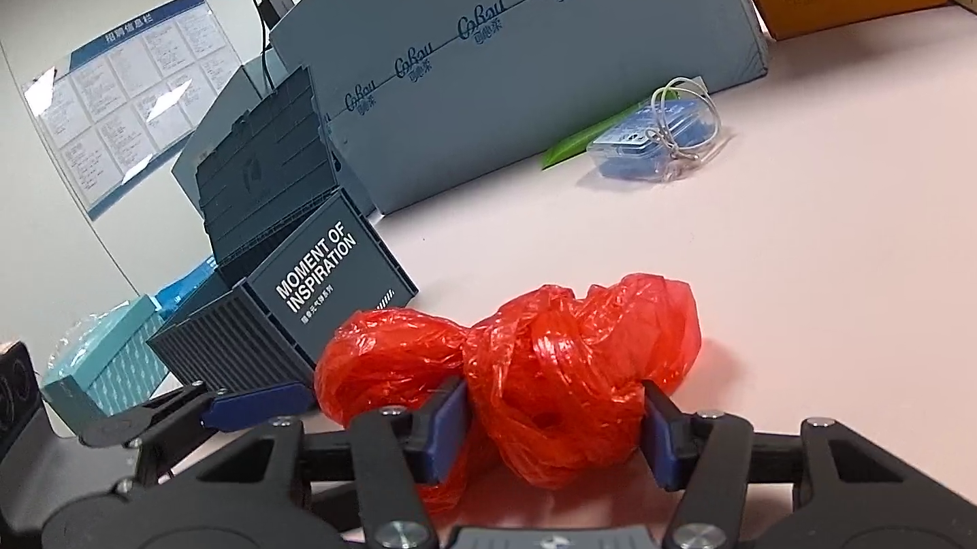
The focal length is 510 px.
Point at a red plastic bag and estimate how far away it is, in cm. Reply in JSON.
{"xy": [557, 366], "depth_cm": 11.5}
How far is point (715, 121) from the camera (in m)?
0.312
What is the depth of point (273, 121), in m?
0.335
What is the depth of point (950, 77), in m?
0.229
